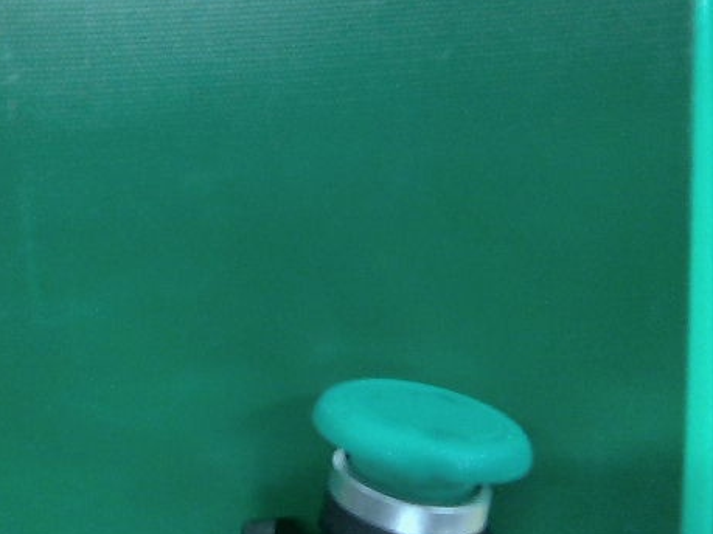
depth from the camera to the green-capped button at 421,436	133 millimeters
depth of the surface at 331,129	141 millimeters
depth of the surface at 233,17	138 millimeters
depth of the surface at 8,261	139 millimeters
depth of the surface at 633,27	142 millimeters
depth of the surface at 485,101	143 millimeters
